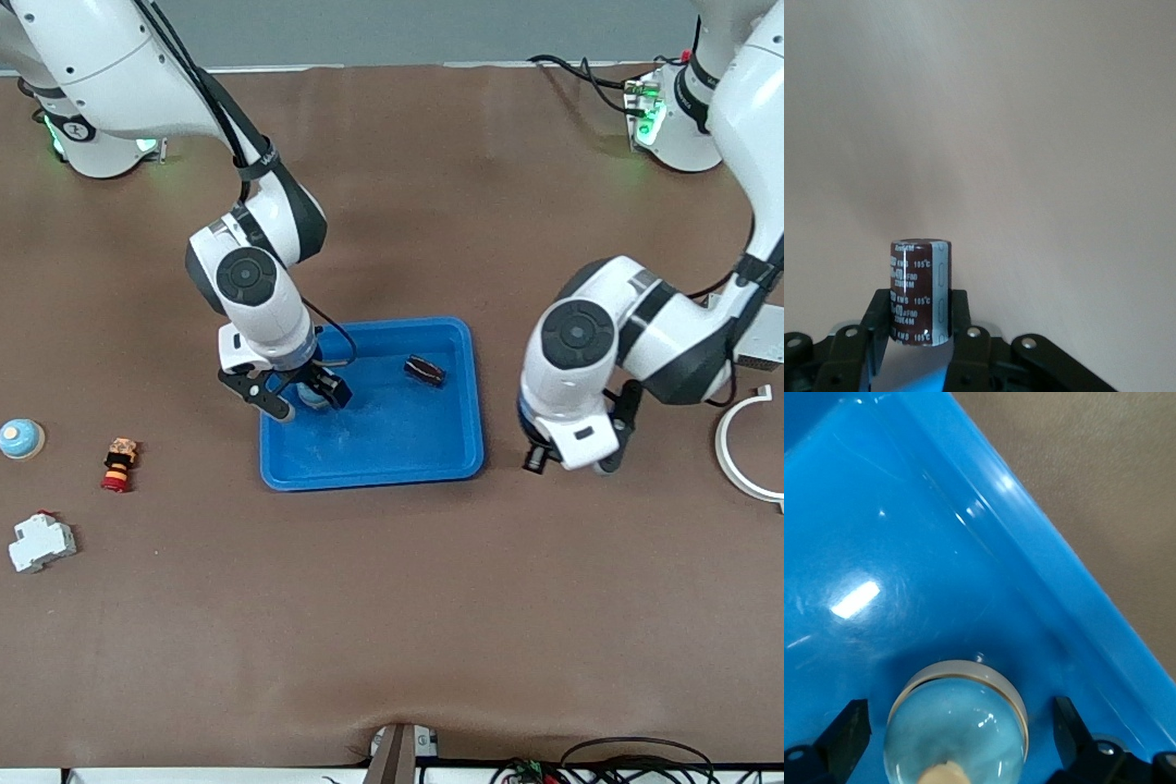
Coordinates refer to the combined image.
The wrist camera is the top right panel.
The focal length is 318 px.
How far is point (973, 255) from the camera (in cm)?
23.5
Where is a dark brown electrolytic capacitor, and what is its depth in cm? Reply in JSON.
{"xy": [919, 286], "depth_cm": 13.7}
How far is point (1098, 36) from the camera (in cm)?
22.3
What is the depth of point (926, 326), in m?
0.14
